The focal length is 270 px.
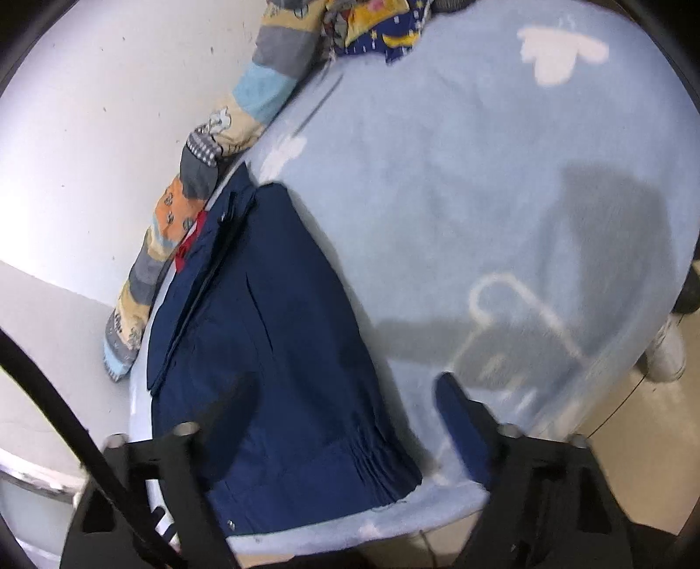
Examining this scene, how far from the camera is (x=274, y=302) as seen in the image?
8.93 inches

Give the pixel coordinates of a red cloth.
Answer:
(188, 244)

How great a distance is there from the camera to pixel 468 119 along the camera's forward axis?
0.150 metres

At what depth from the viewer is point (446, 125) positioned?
0.164 metres

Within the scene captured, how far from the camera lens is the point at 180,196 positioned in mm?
599

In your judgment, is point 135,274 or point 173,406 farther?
point 135,274

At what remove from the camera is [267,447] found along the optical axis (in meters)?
0.188

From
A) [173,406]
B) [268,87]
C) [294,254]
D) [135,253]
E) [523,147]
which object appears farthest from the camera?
[135,253]

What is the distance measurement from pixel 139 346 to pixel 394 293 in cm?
118.1

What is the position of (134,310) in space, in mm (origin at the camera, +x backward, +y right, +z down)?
(-788, -806, 37)

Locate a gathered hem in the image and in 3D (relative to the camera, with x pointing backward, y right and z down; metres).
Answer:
(381,459), at (-0.126, 0.019, 0.085)

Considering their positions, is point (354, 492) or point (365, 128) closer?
point (354, 492)

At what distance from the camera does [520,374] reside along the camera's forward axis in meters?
0.099

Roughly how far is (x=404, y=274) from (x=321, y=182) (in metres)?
0.150

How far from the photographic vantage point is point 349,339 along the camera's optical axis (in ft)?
0.531

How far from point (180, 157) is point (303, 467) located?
129.9 centimetres

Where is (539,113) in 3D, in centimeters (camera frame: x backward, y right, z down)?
(-10.8, 12.6, -12.2)

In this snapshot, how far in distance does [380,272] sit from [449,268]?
0.148 ft

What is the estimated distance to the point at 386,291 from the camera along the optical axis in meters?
0.162
